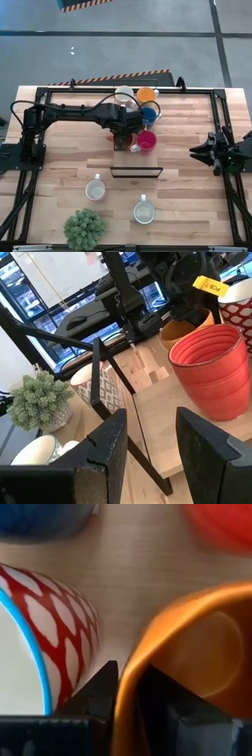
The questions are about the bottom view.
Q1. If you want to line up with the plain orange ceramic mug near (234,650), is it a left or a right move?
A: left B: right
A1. B

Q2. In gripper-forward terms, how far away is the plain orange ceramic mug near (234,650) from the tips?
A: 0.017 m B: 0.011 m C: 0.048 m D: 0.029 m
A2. D

